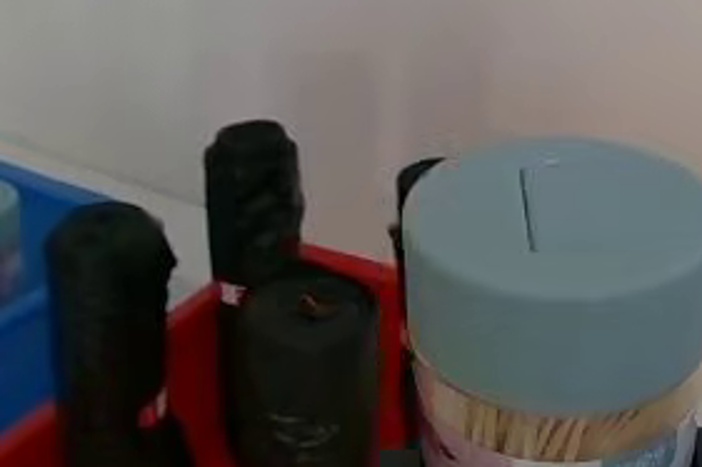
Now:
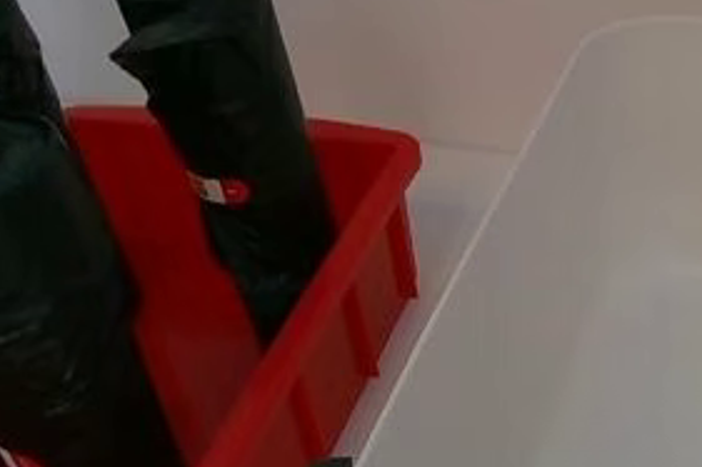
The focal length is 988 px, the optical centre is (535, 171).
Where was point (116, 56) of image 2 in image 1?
[389, 231]
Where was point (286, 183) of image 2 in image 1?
hidden
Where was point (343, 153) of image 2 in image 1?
hidden
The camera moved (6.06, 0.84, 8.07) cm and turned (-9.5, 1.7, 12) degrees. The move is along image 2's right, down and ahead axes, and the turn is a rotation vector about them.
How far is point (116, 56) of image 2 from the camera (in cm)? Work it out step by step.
Same point in image 1: (389, 231)
Lens distortion: small
Without the rotation = (389, 231) rotated by (9.5, -1.7, -12) degrees = (357, 100)
Shift in x = 357 - 116 = 241 px
Pixels from centre = 357 - 535 = -178 px
Depth = (focal length * move right - pixels from centre * move ahead) / shift = (988 * 6.06 - (-178) * 8.07) / 241 = (5987.28 - (-1436.46)) / 241 = 7423.74 / 241 = 30.8 cm
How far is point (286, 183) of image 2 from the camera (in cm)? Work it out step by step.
Same point in image 1: hidden, so can't triangulate
Depth: about 34.7 cm
